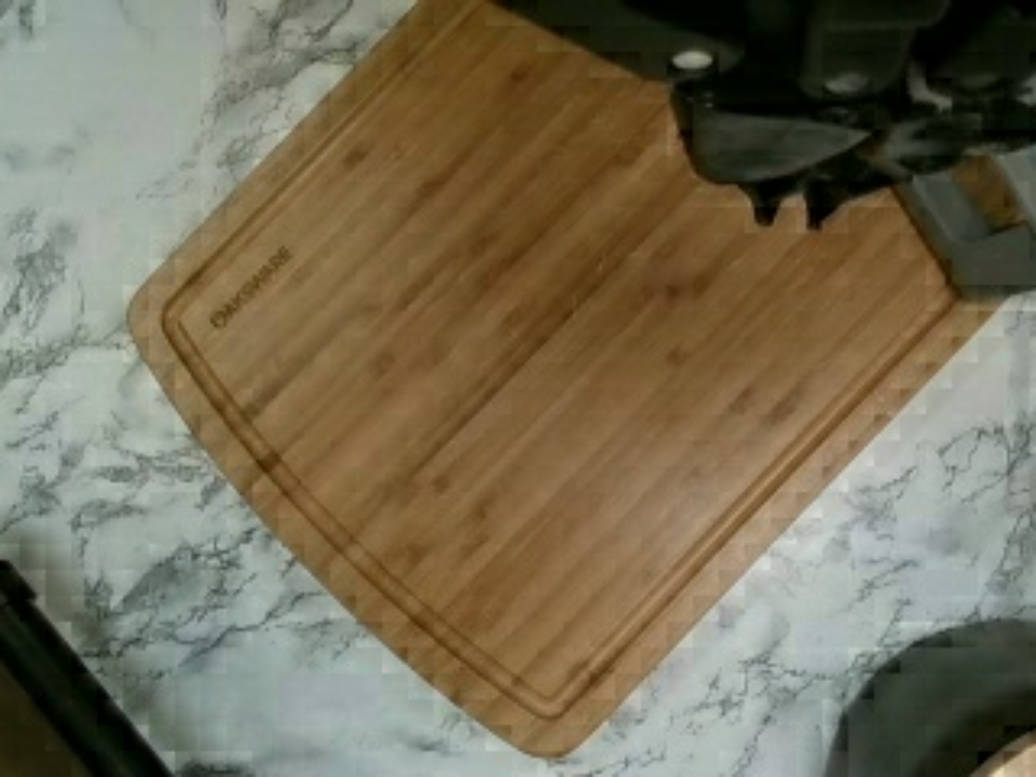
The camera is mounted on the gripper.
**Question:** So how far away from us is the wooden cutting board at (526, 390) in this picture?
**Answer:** About 45.3 centimetres

